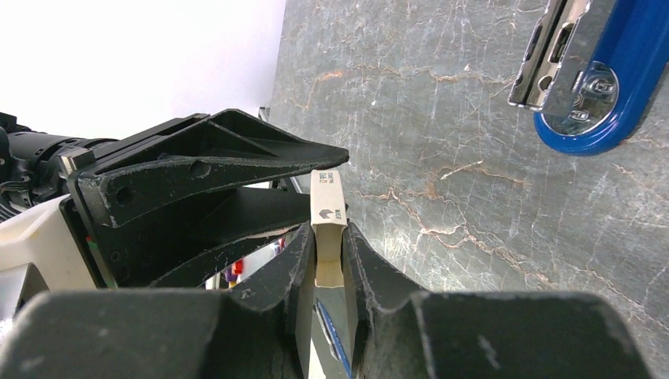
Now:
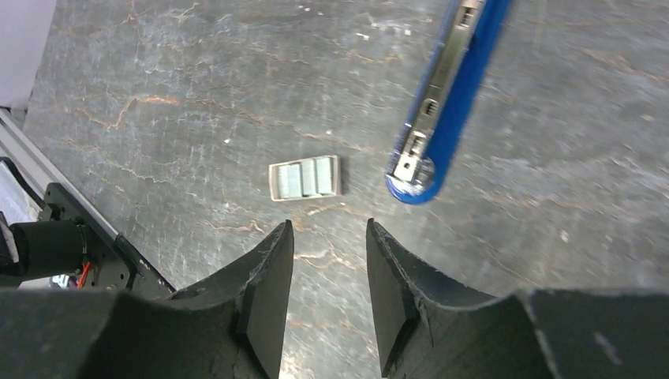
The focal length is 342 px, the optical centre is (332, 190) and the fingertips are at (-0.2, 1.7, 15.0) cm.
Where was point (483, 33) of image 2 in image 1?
out of view
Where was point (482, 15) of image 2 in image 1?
out of view
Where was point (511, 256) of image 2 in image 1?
out of view
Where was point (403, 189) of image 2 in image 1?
[561, 131]
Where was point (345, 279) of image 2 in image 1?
[479, 265]
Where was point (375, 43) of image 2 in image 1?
out of view
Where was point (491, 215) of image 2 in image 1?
out of view
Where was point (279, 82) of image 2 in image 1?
[418, 22]
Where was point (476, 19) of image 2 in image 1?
out of view
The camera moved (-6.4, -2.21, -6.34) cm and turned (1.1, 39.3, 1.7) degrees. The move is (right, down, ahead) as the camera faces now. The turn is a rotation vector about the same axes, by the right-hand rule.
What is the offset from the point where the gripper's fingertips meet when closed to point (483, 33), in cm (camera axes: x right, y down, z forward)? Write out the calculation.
Match in image 1: out of view, so can't triangulate
Depth ≈ 20.8 cm
Right of the camera = (x − centre x) × depth ÷ focal length = (483 − 332) × 20.8 ÷ 342 = 9.2 cm
Down from the camera = (y − centre y) × depth ÷ focal length = (33 − 190) × 20.8 ÷ 342 = -9.5 cm
Offset = (right, down, depth) − fingertips = (9.2, -9.5, 20.8) − (-0.2, 1.7, 15.0) = (9.4, -11.2, 5.8) cm
Between the fingers? no
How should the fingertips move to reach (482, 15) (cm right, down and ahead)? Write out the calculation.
Match in image 1: out of view, so can't triangulate
Depth ≈ 20.6 cm
Right of the camera ≈ 9.1 cm
Down from the camera ≈ -10.7 cm
Offset = (right, down, depth) − fingertips = (9.1, -10.7, 20.6) − (-0.2, 1.7, 15.0) = (9.3, -12.4, 5.6) cm
Between the fingers? no
